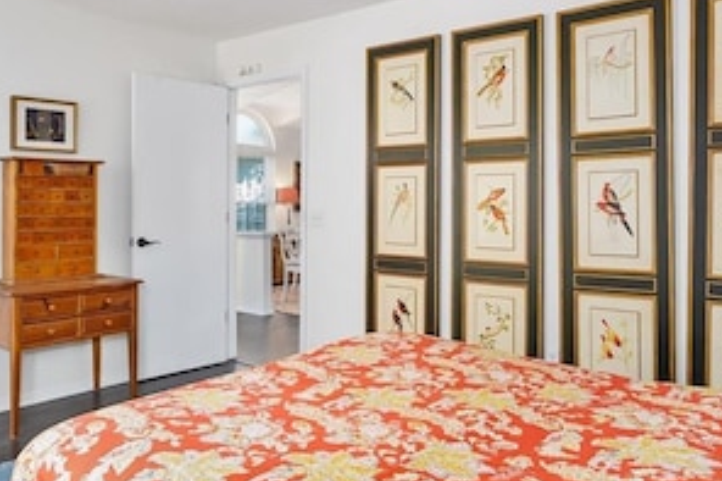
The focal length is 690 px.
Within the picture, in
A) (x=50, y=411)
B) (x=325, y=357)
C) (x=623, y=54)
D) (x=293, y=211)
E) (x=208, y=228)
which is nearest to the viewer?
(x=325, y=357)

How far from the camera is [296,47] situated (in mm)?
4727

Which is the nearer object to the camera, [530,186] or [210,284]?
[530,186]

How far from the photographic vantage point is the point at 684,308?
326cm

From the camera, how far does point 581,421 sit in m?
1.85

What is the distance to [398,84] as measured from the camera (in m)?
4.19

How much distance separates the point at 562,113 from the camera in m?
3.57

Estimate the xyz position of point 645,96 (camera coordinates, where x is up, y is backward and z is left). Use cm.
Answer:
(68, -330, -133)

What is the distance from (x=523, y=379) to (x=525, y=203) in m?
1.64

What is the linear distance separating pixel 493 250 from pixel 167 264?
227 centimetres

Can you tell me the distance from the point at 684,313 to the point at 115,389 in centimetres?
340

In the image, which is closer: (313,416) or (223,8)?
(313,416)

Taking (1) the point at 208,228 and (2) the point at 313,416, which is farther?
(1) the point at 208,228

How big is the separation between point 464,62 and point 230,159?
2.06 meters

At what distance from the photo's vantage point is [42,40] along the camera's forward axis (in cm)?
411

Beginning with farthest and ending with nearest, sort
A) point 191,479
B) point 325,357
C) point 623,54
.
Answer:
point 623,54, point 325,357, point 191,479

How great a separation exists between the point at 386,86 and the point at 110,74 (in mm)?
1852

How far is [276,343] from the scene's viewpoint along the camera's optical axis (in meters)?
6.18

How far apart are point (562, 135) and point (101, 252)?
2.98 metres

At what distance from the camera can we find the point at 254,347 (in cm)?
595

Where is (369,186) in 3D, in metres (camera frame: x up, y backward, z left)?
(0.34, -4.34, -0.04)

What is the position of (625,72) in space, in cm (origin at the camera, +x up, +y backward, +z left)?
(81, -335, -126)

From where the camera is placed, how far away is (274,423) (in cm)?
173
